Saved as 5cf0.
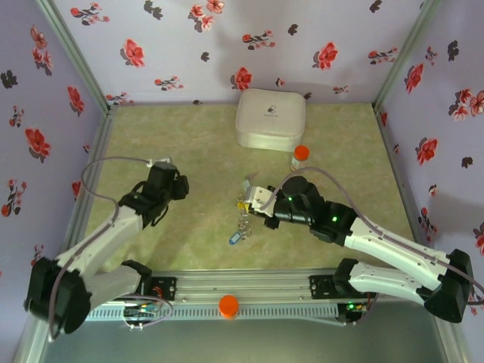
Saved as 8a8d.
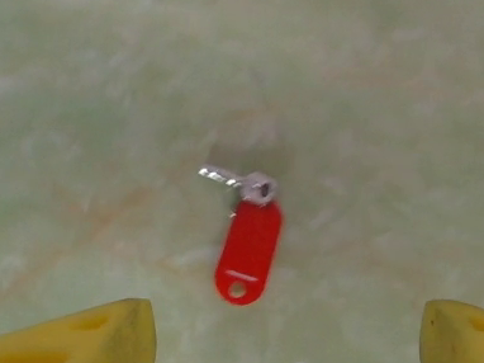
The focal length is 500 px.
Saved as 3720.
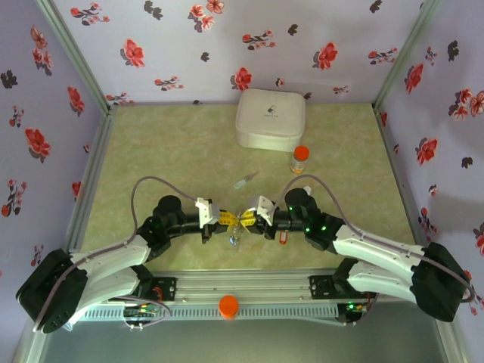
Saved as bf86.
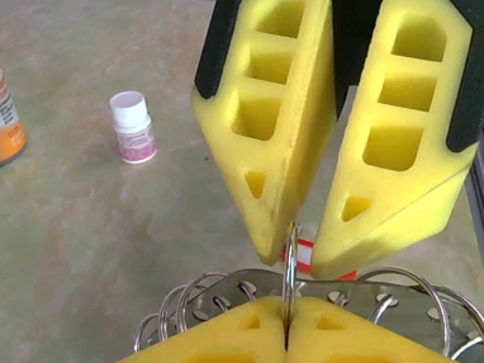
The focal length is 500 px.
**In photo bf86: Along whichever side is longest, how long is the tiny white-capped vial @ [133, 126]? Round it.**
At full length, the tiny white-capped vial @ [133, 126] measures close to 6cm.

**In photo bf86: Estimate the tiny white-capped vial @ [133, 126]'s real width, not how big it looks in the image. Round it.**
The true width of the tiny white-capped vial @ [133, 126] is 3cm.

